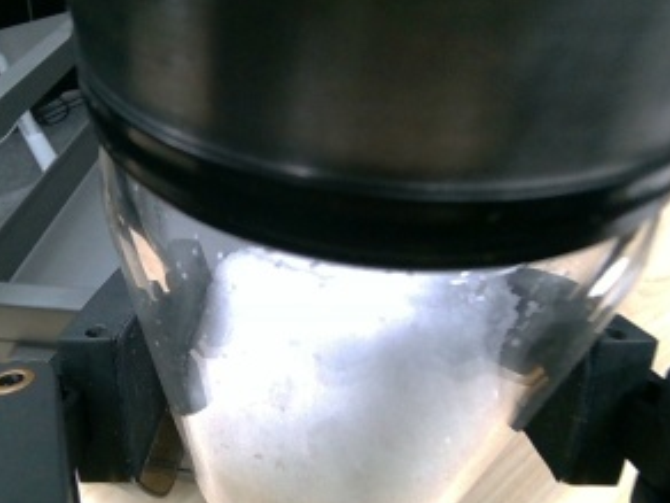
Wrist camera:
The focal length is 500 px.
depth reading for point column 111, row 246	8 inches
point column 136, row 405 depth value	3 inches
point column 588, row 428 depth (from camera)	3 inches
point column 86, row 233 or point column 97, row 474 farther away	point column 86, row 233
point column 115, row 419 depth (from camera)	3 inches
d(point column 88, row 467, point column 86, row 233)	6 inches
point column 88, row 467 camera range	3 inches
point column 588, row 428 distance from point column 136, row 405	3 inches
